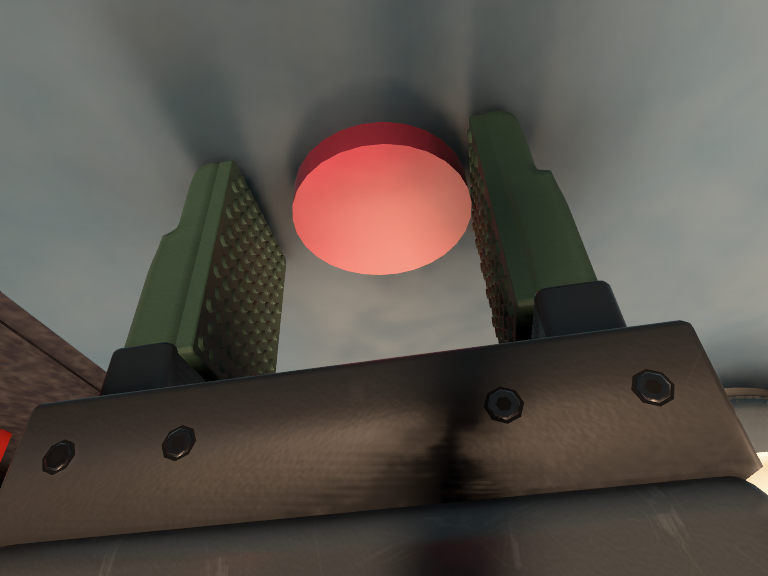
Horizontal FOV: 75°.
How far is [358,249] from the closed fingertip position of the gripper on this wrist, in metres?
0.01

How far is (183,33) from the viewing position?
0.10 metres

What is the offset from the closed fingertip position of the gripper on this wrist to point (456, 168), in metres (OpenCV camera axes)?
(0.021, -0.004, -0.015)

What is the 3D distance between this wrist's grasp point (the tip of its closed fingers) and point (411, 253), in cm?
1.9

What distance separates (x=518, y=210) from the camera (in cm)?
9.0

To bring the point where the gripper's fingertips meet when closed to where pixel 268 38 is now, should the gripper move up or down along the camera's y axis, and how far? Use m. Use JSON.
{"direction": "up", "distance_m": 0.025}

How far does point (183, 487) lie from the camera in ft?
0.21

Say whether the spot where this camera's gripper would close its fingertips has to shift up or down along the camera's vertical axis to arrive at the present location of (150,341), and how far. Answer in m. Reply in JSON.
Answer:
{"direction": "down", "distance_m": 0.032}

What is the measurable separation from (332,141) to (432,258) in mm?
43

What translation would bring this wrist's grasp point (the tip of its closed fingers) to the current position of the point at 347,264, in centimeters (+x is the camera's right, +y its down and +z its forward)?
(-0.5, 1.7, 0.8)

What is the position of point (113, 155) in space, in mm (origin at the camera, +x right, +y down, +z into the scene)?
(-62, -31, 116)

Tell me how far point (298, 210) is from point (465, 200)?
0.04 metres

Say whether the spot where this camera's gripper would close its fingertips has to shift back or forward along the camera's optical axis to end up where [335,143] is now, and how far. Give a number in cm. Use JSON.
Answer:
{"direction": "back", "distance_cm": 1.8}

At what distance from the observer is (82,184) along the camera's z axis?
122mm

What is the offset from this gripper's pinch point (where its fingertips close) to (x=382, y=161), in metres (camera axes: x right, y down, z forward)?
(0.005, -0.005, -0.019)

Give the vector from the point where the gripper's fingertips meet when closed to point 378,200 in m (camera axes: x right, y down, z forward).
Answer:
(0.004, 0.002, -0.010)

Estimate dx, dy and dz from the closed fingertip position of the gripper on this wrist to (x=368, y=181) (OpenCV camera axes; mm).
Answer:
(1, -1, -14)

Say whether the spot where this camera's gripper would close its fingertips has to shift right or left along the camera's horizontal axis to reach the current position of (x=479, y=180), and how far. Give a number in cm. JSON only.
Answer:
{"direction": "right", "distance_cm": 2.4}

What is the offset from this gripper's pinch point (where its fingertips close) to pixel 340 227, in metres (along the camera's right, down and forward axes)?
(-0.006, 0.008, -0.003)

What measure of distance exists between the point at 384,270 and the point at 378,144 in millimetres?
42
